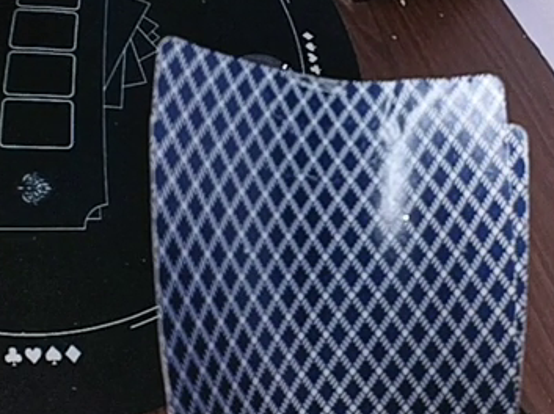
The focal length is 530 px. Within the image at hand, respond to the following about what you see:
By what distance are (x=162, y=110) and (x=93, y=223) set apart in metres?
0.240

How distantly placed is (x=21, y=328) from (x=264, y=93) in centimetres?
23.9

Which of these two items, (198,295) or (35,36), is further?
(35,36)

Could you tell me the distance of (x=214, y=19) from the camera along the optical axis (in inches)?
14.87

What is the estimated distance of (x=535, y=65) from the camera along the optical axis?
530 mm

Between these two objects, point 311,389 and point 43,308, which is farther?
point 43,308

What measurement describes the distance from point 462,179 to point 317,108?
2.4 cm

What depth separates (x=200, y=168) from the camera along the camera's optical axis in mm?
71

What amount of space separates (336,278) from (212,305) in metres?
0.018

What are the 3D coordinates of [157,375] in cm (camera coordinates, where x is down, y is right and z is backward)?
(9.0, -6.5, -27.4)

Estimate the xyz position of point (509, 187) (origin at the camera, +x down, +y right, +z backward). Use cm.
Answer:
(-0.2, 3.5, -7.5)

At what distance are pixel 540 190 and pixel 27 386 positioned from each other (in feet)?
1.426

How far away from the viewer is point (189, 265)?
69mm

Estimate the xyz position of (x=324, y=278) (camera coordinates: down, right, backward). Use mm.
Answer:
(10, 6, -74)

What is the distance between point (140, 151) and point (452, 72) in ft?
0.984

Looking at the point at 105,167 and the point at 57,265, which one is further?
the point at 105,167

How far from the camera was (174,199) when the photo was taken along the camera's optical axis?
7.0cm

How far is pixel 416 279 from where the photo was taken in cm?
7.5

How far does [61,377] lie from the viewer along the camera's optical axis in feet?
0.835

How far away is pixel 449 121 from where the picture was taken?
7.7 cm

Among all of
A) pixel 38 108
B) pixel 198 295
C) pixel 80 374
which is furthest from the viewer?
pixel 38 108

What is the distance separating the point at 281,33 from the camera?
1.302ft

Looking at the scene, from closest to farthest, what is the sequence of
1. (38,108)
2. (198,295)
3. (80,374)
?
(198,295)
(80,374)
(38,108)
